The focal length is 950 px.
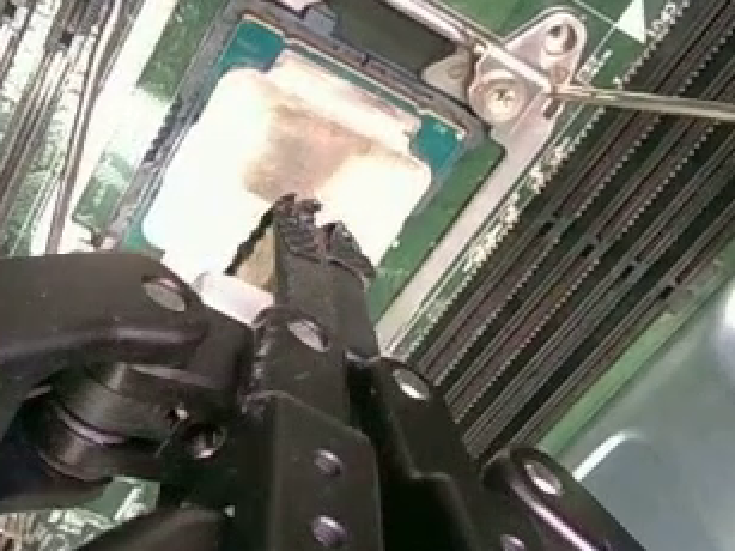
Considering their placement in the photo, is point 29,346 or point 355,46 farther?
point 355,46

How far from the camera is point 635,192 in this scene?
18.7 centimetres

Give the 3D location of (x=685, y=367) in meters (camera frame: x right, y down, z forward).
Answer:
(0.065, 0.019, 0.207)

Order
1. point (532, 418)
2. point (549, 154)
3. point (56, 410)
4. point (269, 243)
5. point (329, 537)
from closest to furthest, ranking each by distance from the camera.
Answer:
point (329, 537), point (56, 410), point (269, 243), point (549, 154), point (532, 418)

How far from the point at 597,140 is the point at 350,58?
0.163 feet

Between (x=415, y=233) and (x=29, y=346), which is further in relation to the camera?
(x=415, y=233)

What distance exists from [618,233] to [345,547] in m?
0.127

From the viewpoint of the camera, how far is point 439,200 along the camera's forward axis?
18.5 cm

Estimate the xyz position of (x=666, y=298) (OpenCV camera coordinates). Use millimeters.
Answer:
(59, 5, 200)

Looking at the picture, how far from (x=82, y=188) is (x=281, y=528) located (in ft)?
0.373

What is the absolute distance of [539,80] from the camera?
0.171 m

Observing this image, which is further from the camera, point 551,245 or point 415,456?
point 551,245

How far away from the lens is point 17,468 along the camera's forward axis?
0.100m

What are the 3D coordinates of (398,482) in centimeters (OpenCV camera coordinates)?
(0.3, 2.3, 10.8)

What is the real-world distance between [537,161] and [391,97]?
0.106 feet

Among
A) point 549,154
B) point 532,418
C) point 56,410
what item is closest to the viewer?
point 56,410

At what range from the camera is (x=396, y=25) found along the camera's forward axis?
16.6 cm

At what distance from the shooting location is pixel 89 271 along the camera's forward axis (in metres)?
0.106

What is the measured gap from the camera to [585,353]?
20.8cm

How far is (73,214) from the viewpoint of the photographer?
0.580ft

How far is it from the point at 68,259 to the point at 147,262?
0.011 metres

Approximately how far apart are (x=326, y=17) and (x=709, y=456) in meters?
0.110

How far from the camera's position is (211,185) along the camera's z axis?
0.171 m
